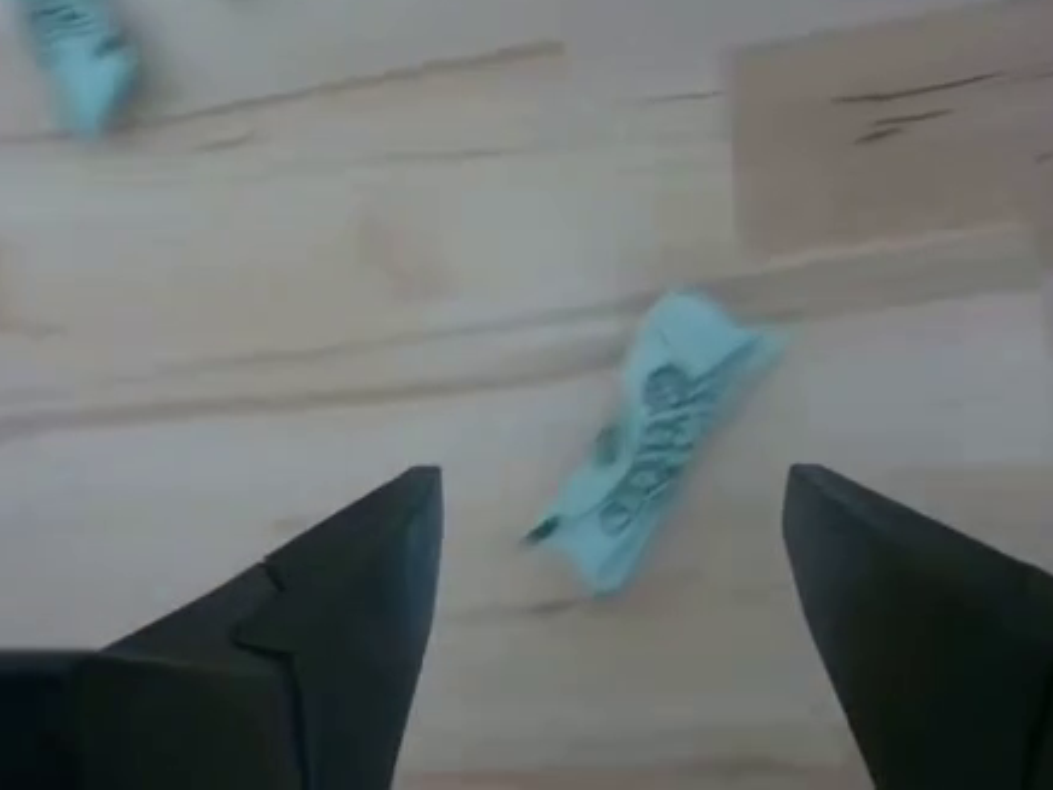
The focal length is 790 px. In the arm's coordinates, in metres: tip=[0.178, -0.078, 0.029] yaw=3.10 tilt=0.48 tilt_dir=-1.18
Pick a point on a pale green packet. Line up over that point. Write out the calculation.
Pale green packet: pixel (696, 363)
Where the gripper would land: (639, 475)
Offset right in the picture ~ 0.011 m
Offset up in the picture ~ 0.021 m
Picture right, in the arm's axes = (cos(yaw), sin(yaw)) = (cos(3.10), sin(3.10)) = (-0.999, 0.042)
Picture up, in the arm's axes = (-sin(yaw), cos(yaw)) = (-0.042, -0.999)
Move = offset right * picture right + offset up * picture up = 0.011 * (-0.999, 0.042) + 0.021 * (-0.042, -0.999) = (-0.012, -0.021) m
New position = tip + move = (0.178, -0.078) + (-0.012, -0.021) = (0.166, -0.099) m
Length of the move = sqrt((-0.012)**2 + (-0.021)**2) = 0.024 m
Lined up to begin with (within 0.02 m)? 0.024 >= 0.02, so no
